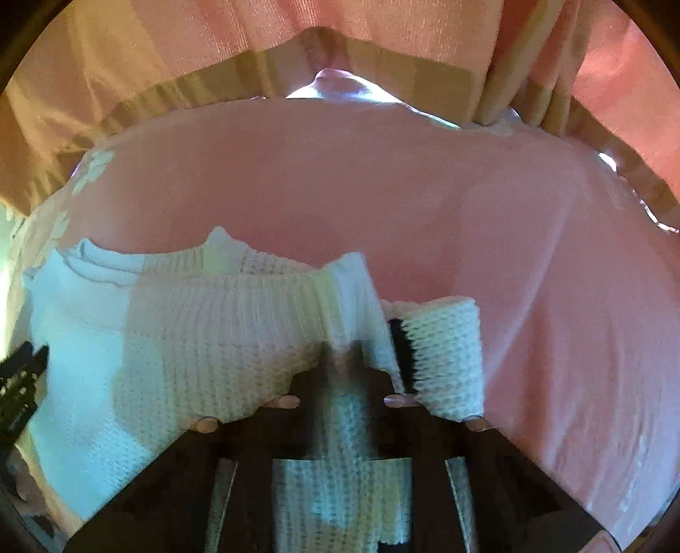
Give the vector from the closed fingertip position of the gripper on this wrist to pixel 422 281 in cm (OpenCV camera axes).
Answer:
(4.9, -3.7, 2.6)

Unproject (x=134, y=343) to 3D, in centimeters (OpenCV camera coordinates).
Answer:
(-12.6, 3.7, 12.1)

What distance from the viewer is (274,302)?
0.131 metres

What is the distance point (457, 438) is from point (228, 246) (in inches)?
6.67

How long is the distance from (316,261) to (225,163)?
0.147m

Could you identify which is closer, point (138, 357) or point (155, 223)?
point (138, 357)

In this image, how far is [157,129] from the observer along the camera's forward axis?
0.851ft

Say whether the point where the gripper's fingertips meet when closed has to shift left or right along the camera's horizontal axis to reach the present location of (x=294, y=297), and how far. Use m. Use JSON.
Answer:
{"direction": "left", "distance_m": 0.024}

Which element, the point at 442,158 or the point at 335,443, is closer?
the point at 335,443

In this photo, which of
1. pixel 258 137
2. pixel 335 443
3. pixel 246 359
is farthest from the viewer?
pixel 258 137

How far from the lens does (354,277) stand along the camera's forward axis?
0.436 feet

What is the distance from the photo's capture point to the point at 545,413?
0.115 m

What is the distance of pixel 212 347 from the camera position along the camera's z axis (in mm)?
118

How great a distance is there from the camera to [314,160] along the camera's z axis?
207 millimetres

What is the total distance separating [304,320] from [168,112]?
0.383 meters

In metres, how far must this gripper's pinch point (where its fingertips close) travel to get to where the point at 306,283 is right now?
0.041

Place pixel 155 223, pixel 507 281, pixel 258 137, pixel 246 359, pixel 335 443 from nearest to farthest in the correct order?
pixel 335 443 → pixel 246 359 → pixel 507 281 → pixel 155 223 → pixel 258 137

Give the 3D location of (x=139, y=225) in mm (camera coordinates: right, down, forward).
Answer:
(-194, -55, 196)

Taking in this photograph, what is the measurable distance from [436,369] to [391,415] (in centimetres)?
3.9

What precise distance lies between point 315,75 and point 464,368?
0.339m

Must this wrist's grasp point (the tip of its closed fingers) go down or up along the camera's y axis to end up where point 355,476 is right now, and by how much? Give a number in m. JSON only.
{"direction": "down", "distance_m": 0.043}

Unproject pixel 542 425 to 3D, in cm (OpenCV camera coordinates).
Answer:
(12.9, 9.1, 11.2)

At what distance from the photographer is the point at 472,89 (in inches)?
7.12

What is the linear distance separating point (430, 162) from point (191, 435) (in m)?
0.238

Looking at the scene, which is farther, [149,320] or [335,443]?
[149,320]

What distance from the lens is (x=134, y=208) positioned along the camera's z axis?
0.676 ft

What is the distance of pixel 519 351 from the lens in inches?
5.27
